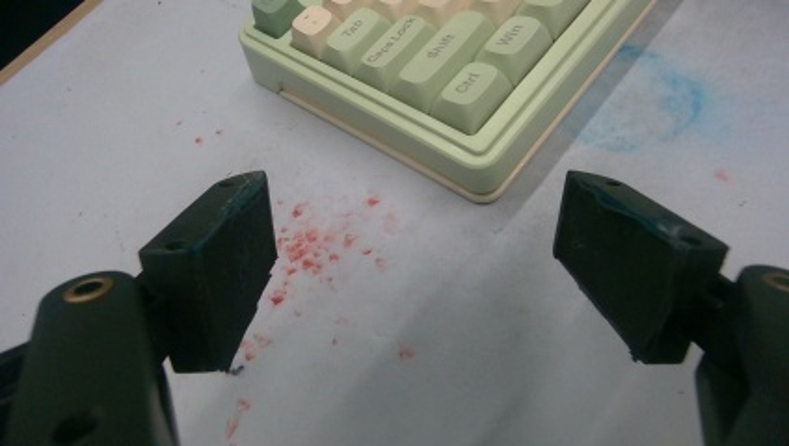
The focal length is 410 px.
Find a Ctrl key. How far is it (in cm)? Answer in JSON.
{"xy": [475, 93], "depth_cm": 12.5}
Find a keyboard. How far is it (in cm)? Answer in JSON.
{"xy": [451, 78], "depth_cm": 13.6}
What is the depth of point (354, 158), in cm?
16.7
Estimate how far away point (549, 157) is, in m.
0.14
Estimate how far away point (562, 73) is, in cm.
13.1
